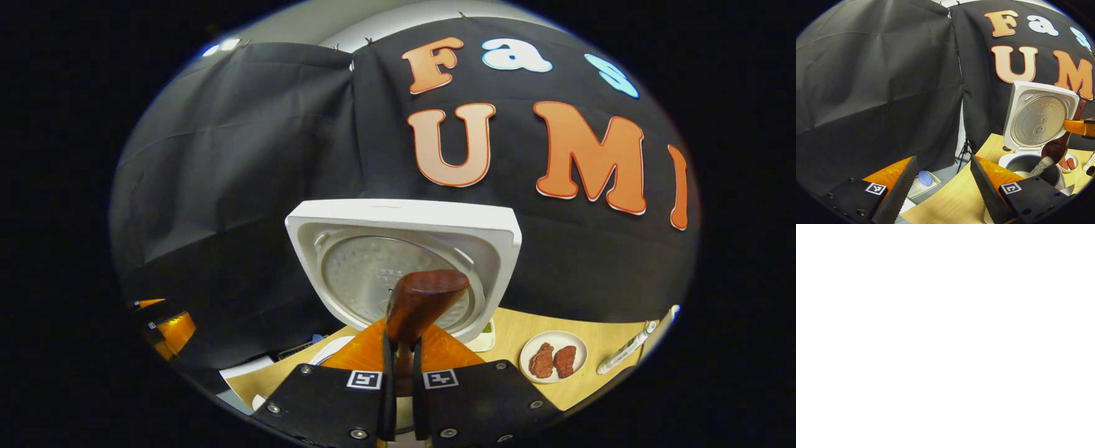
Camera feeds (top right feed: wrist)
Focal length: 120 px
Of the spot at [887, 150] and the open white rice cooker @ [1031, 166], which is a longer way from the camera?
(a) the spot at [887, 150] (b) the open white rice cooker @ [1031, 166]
a
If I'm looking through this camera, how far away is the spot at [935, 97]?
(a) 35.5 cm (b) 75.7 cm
b
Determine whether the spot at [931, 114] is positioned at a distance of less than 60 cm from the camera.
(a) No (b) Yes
a
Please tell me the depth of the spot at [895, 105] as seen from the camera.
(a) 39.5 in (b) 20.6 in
b
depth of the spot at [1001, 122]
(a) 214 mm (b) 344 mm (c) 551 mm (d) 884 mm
d
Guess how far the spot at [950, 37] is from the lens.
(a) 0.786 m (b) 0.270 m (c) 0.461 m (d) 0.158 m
a
